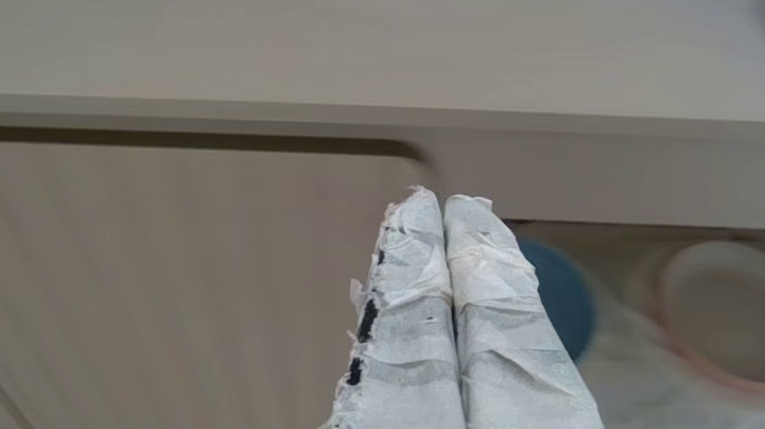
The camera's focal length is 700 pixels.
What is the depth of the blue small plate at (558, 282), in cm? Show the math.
Real size ≈ 13.9 cm
Edge pixels: (542, 244), (587, 346)
Apparent size = √((587 - 542)² + (346 - 244)²) = 111 px
Distance from the camera = focal length · real size / apparent size = 700 · 13.9 / 111 = 87.7 cm
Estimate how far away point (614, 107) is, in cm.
41.8
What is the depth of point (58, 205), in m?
0.49
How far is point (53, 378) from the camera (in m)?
0.67
